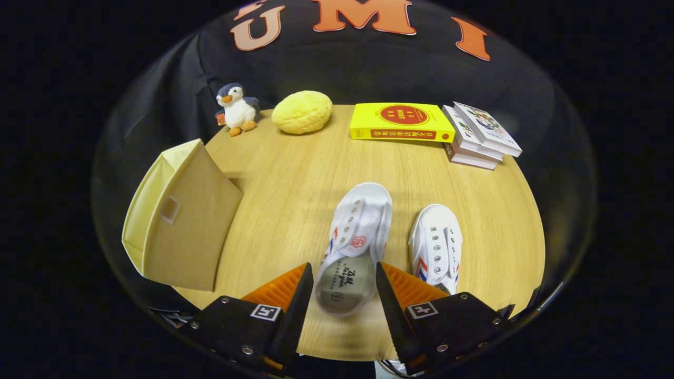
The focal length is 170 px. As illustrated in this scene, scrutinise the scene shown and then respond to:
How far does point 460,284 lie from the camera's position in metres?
0.207

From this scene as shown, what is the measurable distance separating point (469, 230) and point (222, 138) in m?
0.830

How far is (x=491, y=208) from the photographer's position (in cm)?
27.6

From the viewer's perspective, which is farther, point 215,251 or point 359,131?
point 359,131

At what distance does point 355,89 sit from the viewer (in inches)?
21.52

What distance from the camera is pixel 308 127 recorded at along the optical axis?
0.414 meters

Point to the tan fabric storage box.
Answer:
(184, 226)

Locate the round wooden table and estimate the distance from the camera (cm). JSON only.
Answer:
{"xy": [295, 173], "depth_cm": 37.2}

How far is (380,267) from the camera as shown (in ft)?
0.435

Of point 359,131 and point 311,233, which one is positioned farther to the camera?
point 359,131

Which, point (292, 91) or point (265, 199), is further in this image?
point (292, 91)

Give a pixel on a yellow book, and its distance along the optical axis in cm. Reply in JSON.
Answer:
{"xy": [400, 122], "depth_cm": 37.3}

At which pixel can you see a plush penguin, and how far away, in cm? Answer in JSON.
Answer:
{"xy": [237, 109], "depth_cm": 43.9}

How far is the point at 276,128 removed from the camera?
49.1 centimetres

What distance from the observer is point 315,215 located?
310 millimetres

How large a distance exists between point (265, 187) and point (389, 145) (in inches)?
12.33

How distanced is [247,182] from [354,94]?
54.0 centimetres

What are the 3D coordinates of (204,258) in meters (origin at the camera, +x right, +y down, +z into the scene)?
(-0.244, 0.124, 0.210)

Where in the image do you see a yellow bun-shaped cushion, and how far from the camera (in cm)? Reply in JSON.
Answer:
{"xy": [302, 119], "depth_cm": 39.1}

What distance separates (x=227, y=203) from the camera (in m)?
0.287

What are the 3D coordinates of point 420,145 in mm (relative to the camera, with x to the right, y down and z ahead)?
(193, -147, 389)

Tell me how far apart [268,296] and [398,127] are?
1.369ft
